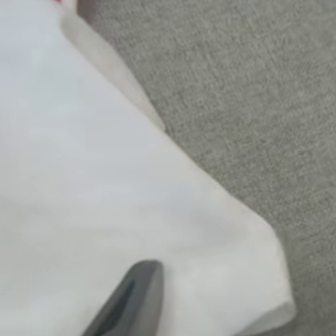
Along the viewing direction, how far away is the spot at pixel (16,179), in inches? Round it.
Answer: 4 in
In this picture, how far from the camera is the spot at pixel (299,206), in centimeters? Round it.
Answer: 11 cm
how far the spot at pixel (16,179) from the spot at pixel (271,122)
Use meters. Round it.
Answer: 0.06 m
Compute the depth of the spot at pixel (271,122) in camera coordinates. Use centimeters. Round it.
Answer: 12 cm
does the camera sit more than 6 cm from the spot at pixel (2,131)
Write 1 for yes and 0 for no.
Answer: 1
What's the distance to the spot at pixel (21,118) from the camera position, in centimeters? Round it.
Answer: 10 cm
